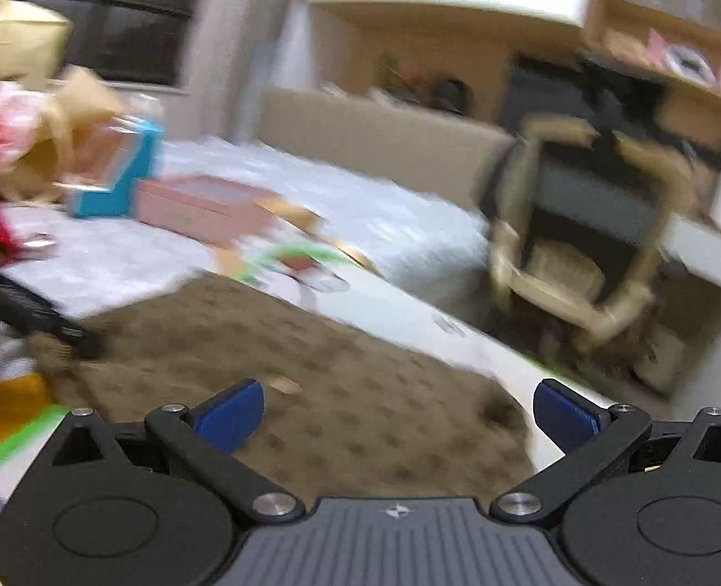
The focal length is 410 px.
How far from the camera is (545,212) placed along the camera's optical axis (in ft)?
3.544

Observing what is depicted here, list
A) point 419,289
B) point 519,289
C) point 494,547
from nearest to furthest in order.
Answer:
point 494,547, point 419,289, point 519,289

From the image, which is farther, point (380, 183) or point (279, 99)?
point (279, 99)

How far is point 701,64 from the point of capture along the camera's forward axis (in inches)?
45.39

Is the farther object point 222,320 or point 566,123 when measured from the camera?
point 566,123

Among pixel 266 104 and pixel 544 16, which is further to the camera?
pixel 266 104

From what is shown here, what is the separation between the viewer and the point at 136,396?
0.251m

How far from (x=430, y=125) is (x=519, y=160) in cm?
57.2

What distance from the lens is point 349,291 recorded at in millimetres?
505

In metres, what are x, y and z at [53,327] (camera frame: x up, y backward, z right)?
(-0.026, -0.236, -0.221)

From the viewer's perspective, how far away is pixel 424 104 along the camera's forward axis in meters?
1.973

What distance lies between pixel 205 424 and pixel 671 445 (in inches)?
4.25

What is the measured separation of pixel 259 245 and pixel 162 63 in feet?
7.904

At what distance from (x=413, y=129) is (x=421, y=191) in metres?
0.260

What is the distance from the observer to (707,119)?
126.2 centimetres

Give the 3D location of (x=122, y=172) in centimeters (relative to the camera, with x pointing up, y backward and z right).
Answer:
(19.9, -60.0, -40.9)

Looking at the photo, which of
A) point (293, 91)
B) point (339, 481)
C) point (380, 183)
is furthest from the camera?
point (293, 91)

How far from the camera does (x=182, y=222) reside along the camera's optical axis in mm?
610

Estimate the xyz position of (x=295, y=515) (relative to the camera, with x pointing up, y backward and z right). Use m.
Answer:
(-0.034, -0.056, -0.010)

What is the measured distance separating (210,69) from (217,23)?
33.8 centimetres

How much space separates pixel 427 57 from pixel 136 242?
6.613 feet

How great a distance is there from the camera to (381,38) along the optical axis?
7.026ft

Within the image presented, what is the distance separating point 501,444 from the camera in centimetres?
28.3
